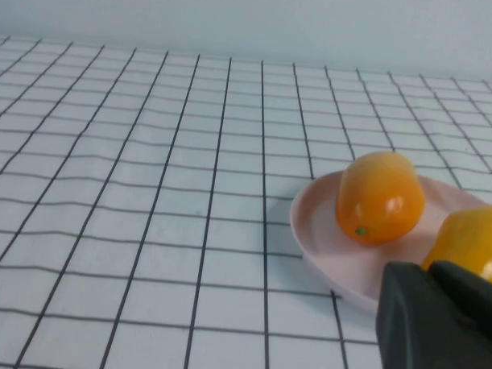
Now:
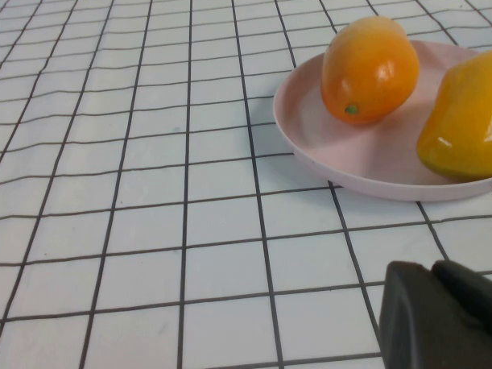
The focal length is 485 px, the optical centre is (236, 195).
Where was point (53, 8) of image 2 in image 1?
[99, 75]
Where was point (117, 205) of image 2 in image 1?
[135, 275]
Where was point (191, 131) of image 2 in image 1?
[211, 217]
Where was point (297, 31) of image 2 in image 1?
[317, 143]
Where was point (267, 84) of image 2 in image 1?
[285, 186]
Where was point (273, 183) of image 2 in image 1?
[280, 281]
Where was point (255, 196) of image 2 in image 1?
[263, 291]
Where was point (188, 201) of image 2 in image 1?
[201, 283]
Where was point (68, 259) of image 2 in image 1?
[83, 319]
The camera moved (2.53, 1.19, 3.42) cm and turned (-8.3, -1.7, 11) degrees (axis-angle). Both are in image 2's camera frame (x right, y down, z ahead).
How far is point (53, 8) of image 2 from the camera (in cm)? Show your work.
In image 1: (99, 75)
Lens distortion: small
Corrected for the turn = (99, 75) rotated by (8.3, 1.7, -11) degrees = (81, 28)
Disparity in x = 81 - 53 = 28 px
Pixels from centre = 81 - 236 = -155 px
Depth = (focal length * move right - pixels from centre * move ahead) / disparity = (485 * 2.53 - (-155) * 3.42) / 28 = (1227.05 - (-530.1)) / 28 = 1757.15 / 28 = 62.8 cm
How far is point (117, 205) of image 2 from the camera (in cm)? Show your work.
In image 1: (135, 275)
Lens distortion: small
Corrected for the turn = (135, 275) rotated by (8.3, 1.7, -11) degrees = (161, 220)
Disparity in x = 161 - 117 = 44 px
Pixels from centre = 161 - 236 = -75 px
Depth = (focal length * move right - pixels from centre * move ahead) / disparity = (485 * 2.53 - (-75) * 3.42) / 44 = (1227.05 - (-256.5)) / 44 = 1483.55 / 44 = 33.7 cm
